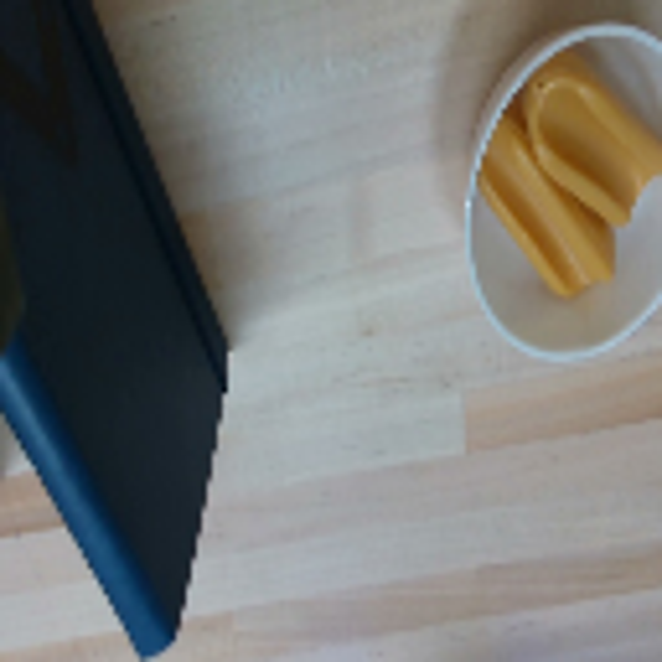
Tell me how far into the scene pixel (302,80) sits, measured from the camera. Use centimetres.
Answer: Its depth is about 34.2 cm.
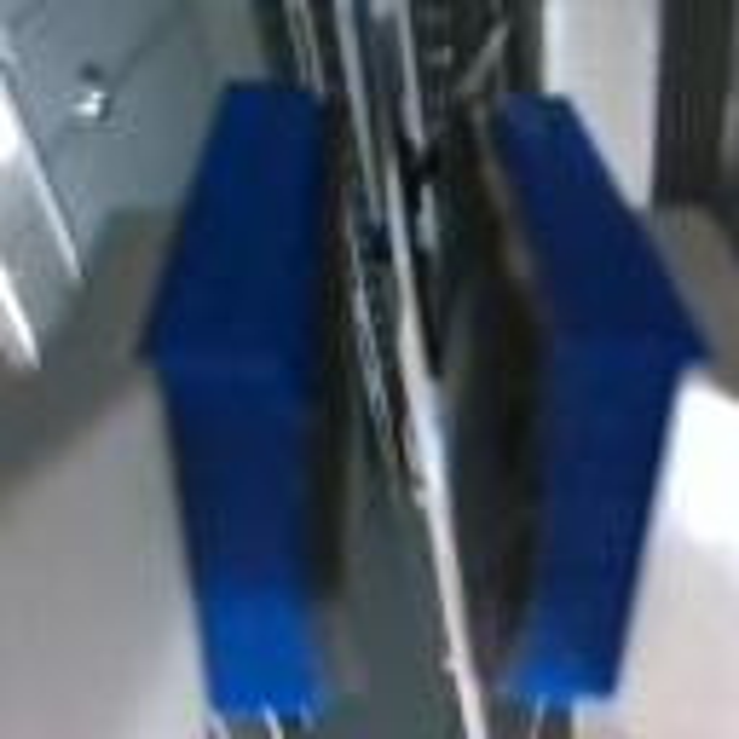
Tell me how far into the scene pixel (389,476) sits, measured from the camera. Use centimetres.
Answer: Its depth is about 22.8 cm.
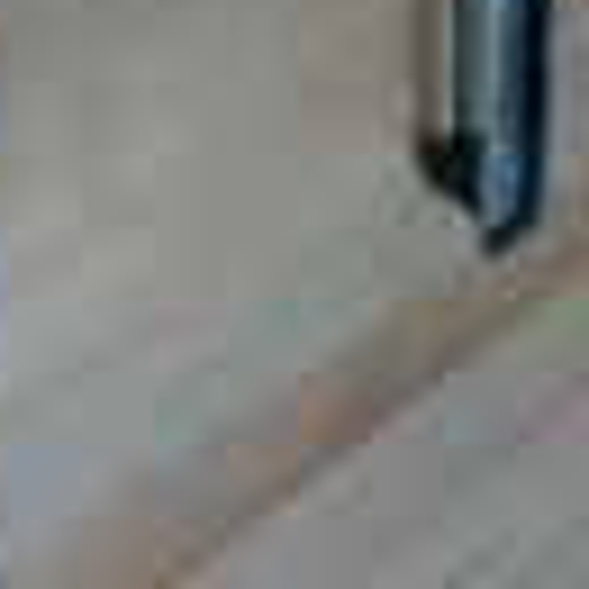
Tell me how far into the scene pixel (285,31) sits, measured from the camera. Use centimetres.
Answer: Its depth is about 34.2 cm.
